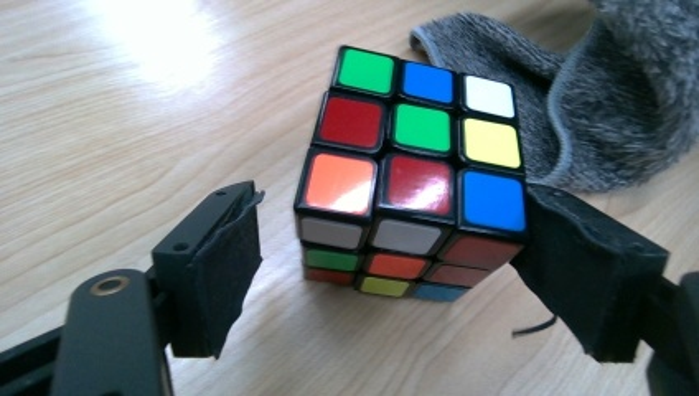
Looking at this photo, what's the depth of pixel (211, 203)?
8.3 centimetres.
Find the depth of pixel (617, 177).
16.5 centimetres.
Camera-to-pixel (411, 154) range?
8.0 centimetres.
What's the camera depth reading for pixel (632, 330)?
6.4 centimetres.
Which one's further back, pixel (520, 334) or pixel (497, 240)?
Pixel (520, 334).
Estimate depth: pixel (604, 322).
6.4 centimetres.
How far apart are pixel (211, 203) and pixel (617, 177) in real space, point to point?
17.8 centimetres.
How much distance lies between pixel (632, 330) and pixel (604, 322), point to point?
0.5 centimetres.
